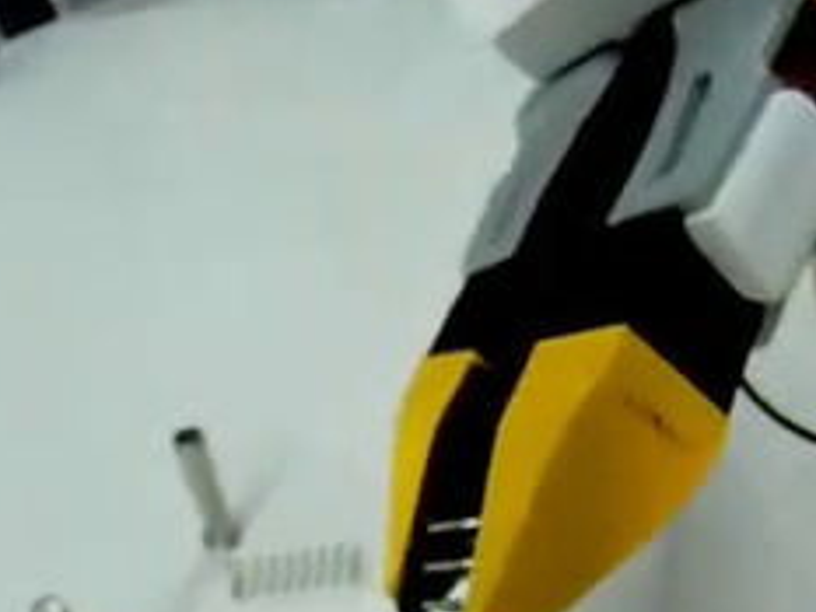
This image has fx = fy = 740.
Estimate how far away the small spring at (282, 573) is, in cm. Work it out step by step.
Actual size ≈ 5.1 cm
Edges: (228, 580), (360, 563)
Size in the image = √((360 − 228)² + (580 − 563)²) = 133 px
Distance from the camera = focal length × actual size / size in the image = 740 × 5.1 / 133 = 28.4 cm
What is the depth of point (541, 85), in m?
0.174
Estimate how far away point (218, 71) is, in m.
0.737
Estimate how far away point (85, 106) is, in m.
0.681
